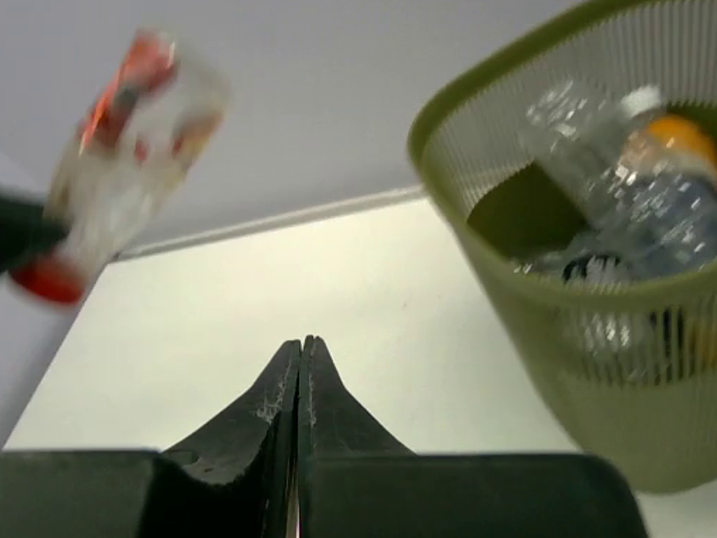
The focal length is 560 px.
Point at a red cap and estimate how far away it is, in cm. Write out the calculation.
Location: (50, 278)
Edges: (26, 265), (84, 294)
Apparent size = √((84 - 26)² + (294 - 265)²) = 65 px
True size ≈ 3.1 cm
Depth = focal length × true size / apparent size = 560 × 3.1 / 65 = 26.7 cm
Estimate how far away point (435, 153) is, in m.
0.385
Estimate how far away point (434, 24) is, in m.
0.649
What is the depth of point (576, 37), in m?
0.399
